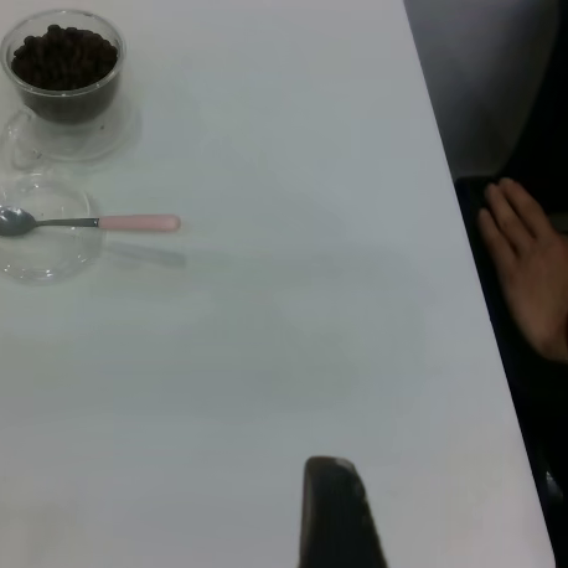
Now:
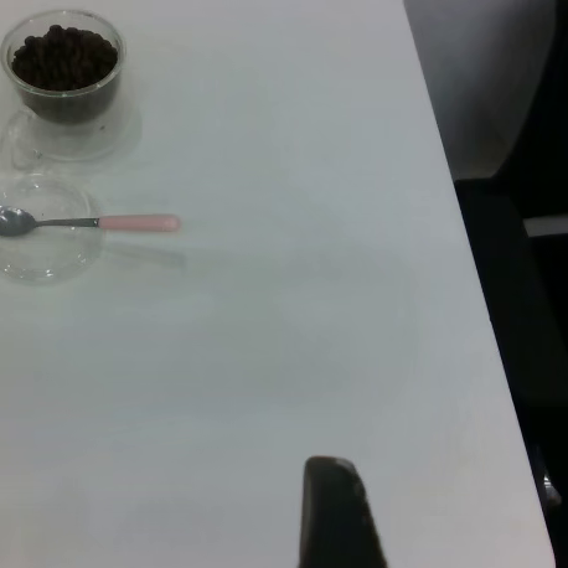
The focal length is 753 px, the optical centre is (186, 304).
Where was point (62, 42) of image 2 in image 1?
[61, 42]
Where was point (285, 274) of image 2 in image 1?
[286, 275]
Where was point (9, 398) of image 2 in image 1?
[8, 399]
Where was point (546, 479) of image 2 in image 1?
[548, 475]
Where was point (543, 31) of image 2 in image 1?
[544, 32]
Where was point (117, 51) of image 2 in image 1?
[116, 50]
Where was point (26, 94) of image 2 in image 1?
[26, 94]
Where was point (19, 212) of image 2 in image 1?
[19, 212]
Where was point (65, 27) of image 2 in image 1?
[64, 27]
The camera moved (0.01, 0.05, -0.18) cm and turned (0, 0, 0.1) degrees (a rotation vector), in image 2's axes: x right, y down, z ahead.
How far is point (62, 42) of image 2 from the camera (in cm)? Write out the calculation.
Same point in image 1: (61, 42)
Lens distortion: small
With the camera's turn undone = (61, 42) rotated by (0, 0, -0.1) degrees = (61, 42)
Shift in x = 61 − 62 = -1 px, too small to triangulate
Depth ≈ 55.4 cm
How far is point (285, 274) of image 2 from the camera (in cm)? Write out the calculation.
Same point in image 1: (286, 275)
Lens distortion: small
With the camera's turn undone = (286, 275) rotated by (0, 0, -0.1) degrees = (286, 275)
Shift in x = 286 − 285 = 1 px, too small to triangulate
Depth ≈ 53.4 cm
